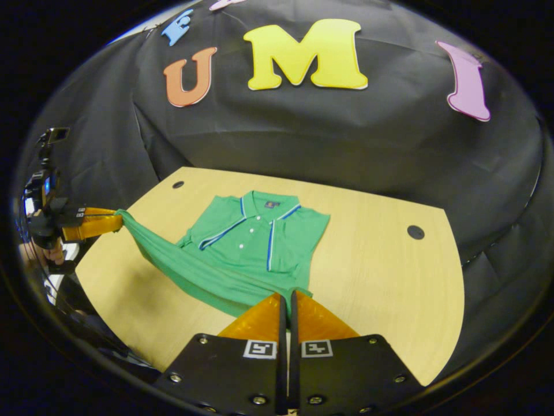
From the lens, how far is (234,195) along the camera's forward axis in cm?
59.3

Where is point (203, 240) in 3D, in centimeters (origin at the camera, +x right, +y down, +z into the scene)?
(-18.0, 8.7, 42.1)

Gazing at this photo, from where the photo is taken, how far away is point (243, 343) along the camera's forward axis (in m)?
0.063

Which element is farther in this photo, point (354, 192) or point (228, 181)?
point (228, 181)

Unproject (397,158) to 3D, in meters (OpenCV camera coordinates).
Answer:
(0.338, -0.162, 0.425)

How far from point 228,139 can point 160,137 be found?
0.448 metres

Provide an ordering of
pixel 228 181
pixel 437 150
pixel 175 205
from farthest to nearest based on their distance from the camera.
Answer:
pixel 228 181
pixel 175 205
pixel 437 150

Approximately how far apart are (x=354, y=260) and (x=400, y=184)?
1.058ft

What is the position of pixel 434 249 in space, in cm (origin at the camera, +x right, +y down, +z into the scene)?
(39.4, 11.5, 32.6)

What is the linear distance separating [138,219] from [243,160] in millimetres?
472

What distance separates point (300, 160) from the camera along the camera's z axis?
0.580 meters

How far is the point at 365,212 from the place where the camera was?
0.471 meters

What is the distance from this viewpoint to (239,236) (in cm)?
43.9

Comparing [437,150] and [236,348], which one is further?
[437,150]

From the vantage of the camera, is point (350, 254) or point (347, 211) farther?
point (347, 211)

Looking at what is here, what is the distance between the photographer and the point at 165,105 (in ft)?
1.939

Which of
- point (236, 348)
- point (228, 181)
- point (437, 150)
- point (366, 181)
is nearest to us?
point (236, 348)

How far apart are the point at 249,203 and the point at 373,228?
1.153 feet

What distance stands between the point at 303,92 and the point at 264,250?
48.1cm

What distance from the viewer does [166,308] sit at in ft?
0.930

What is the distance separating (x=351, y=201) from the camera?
517 mm

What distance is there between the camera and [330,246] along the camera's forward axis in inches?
15.50

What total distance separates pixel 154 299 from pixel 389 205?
68.9 centimetres
